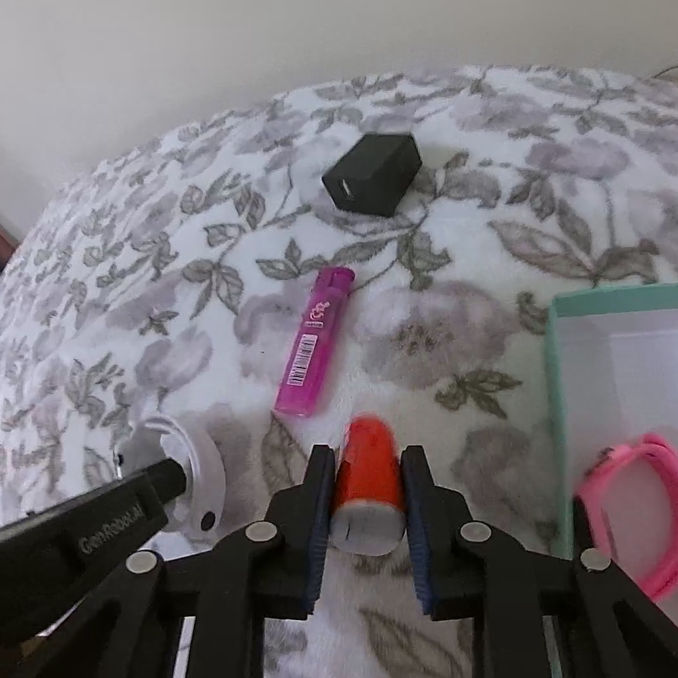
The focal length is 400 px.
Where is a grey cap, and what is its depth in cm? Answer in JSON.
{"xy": [368, 529], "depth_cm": 8.9}
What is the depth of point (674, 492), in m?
0.113
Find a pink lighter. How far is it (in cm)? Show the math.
Pixel: (315, 343)
Edges: (295, 335), (334, 347)
Span in the image = √((334 - 295)² + (347 - 335)²) = 41 px
True span ≈ 2.1 cm
Distance from the camera = focal length × true span / span in the image = 400 × 2.1 / 41 = 20.5 cm
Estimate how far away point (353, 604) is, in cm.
14.1
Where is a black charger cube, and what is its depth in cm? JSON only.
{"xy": [373, 173], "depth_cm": 21.1}
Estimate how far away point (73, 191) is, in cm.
53.8
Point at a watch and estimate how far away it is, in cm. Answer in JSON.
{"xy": [201, 478], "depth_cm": 14.9}
